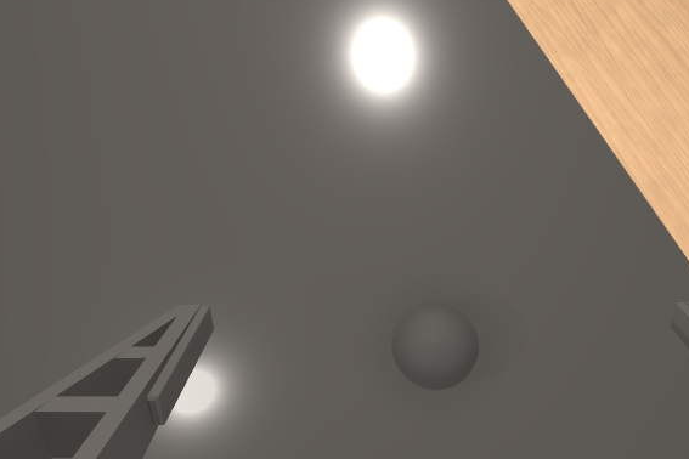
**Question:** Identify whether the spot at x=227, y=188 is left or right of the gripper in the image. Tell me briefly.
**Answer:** Left for the spot at x=227, y=188.

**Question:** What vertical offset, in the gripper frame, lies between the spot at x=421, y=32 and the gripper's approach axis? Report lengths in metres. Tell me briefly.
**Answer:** Just 0.027m up.

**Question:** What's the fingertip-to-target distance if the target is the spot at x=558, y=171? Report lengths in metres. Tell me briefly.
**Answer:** Something like 0.378m.

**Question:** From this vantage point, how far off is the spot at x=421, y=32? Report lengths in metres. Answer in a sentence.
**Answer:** It's 0.498m away.

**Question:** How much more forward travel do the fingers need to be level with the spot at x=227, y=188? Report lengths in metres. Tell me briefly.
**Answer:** Looks like 0.348m.

